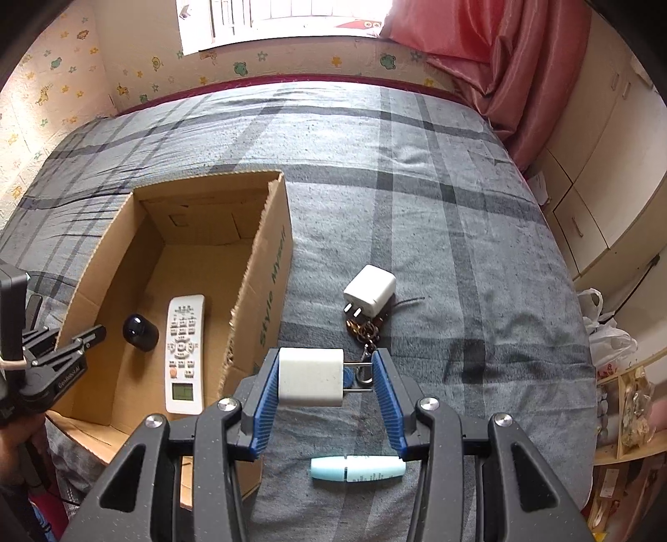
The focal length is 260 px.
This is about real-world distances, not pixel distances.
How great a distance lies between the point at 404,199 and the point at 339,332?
249mm

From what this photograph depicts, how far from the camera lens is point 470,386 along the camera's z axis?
238 mm

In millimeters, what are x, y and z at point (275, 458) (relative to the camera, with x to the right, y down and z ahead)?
(-52, 164, 205)

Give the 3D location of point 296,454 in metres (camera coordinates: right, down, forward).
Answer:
(-0.031, 0.159, 0.208)

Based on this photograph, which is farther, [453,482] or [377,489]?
[377,489]

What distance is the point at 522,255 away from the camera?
1.076 ft

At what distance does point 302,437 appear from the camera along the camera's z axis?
218mm

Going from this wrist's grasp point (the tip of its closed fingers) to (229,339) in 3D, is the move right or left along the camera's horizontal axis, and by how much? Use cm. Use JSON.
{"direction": "left", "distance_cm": 6.4}

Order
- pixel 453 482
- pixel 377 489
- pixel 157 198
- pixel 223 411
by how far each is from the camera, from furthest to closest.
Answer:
pixel 157 198
pixel 377 489
pixel 223 411
pixel 453 482

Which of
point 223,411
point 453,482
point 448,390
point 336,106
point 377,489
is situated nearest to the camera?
point 453,482

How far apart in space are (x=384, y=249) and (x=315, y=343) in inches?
6.11

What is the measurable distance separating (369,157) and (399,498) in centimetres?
52.6

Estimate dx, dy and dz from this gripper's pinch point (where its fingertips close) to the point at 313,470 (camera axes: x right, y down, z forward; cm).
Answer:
(-1.5, 12.6, 5.9)

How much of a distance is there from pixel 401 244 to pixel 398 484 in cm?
29.1

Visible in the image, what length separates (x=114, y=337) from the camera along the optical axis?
236 mm

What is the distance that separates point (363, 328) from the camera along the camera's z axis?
10.77 inches

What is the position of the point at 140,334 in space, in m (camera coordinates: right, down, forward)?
(-0.219, 0.053, 0.236)

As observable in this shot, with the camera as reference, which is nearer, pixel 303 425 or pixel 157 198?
pixel 303 425

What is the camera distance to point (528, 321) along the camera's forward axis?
0.27 m

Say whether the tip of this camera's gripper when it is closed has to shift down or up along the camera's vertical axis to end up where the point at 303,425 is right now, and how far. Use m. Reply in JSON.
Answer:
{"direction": "down", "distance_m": 0.097}

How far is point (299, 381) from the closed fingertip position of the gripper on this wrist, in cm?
2.6

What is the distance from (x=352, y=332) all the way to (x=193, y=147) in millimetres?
573

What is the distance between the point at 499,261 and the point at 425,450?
35.4cm

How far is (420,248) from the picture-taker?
1.095 ft

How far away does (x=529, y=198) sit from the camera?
40.2 cm

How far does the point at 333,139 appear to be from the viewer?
480 mm

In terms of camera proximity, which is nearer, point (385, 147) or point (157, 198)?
point (157, 198)
